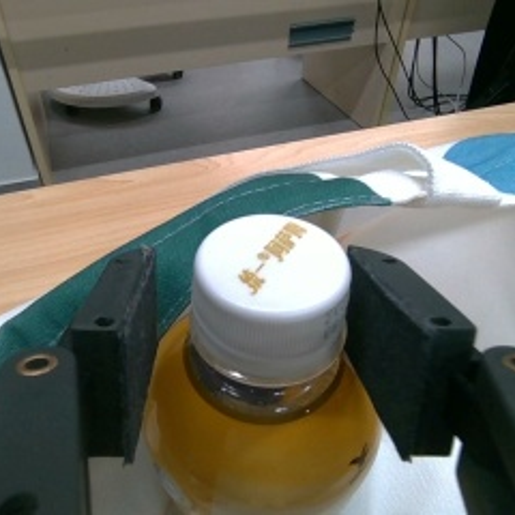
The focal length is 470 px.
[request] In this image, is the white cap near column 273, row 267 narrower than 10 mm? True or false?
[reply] False.
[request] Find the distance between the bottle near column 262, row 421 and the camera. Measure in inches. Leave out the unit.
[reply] 3.2
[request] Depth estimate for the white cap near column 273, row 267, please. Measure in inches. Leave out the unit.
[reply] 2.9
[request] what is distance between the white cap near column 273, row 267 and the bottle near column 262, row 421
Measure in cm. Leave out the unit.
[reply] 2.8
